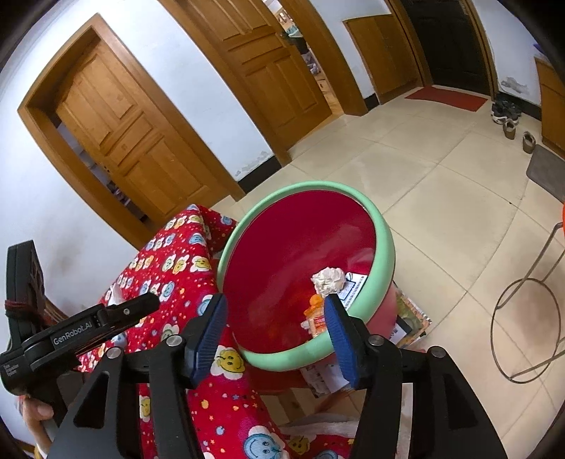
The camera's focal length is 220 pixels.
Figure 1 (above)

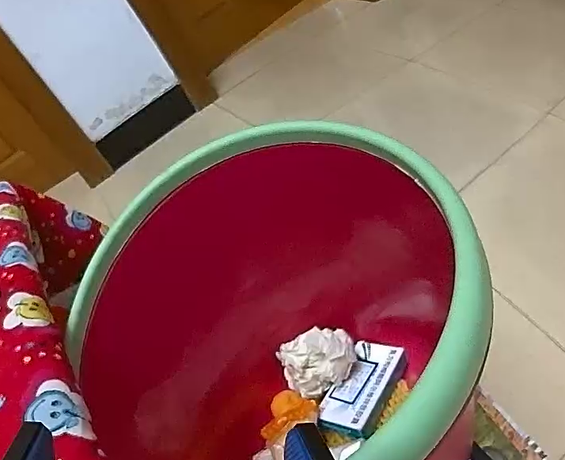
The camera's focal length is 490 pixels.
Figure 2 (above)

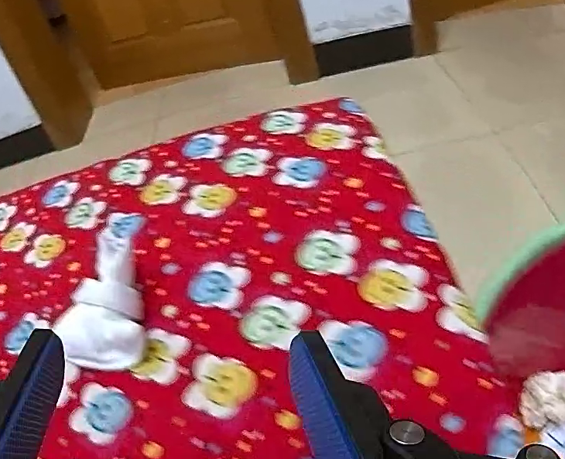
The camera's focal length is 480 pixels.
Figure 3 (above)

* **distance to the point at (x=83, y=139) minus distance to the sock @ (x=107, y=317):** 54 inches
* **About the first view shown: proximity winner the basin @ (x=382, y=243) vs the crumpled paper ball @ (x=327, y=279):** the basin
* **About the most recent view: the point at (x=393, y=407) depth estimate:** 9 inches
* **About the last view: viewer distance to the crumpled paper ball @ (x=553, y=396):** 15 inches
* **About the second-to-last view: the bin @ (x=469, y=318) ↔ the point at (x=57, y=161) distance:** 69 inches
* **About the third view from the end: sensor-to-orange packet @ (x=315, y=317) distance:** 15 inches
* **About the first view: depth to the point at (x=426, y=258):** 25 inches
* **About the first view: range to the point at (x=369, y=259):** 15 inches
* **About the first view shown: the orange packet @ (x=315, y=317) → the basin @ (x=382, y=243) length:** 10 inches
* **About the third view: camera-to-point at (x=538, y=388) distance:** 16 inches
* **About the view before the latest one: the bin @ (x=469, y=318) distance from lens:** 7 inches
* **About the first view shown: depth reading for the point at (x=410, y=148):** 41 inches
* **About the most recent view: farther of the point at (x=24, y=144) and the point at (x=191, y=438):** the point at (x=24, y=144)
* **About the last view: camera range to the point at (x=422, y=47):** 60 inches
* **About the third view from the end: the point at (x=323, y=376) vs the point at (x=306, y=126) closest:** the point at (x=323, y=376)
